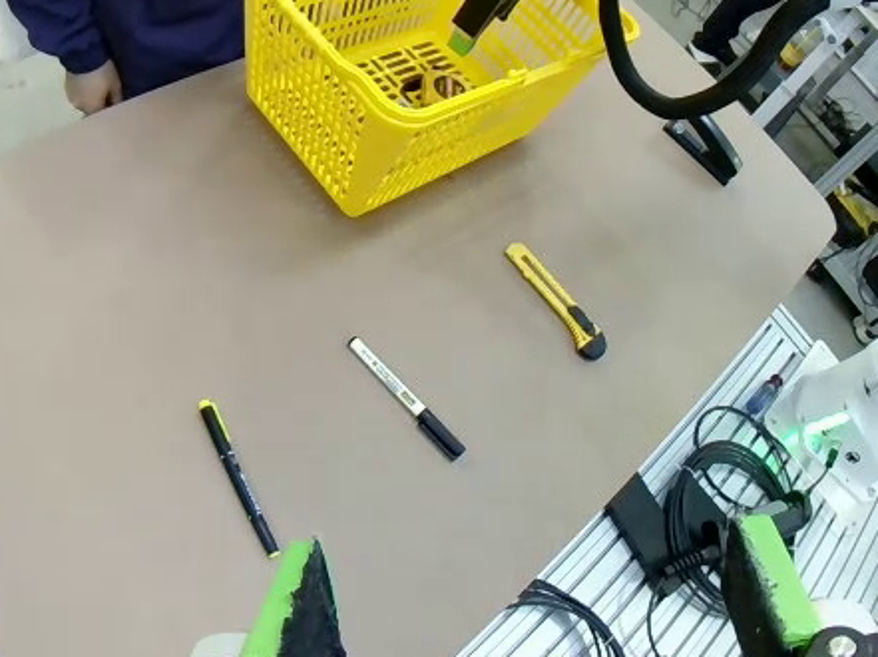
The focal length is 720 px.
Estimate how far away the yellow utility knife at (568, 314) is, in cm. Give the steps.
Physical size: about 14.5 cm
Endpoints: (516, 243), (600, 357)
Size in pixels = sqrt((600 - 516)^2 + (357 - 243)^2) = 142 px
Depth = focal length * physical size / size in pixels = 720 * 14.5 / 142 = 73.5 cm
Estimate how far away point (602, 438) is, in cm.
67.8
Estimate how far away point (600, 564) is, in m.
0.778
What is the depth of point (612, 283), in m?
0.781
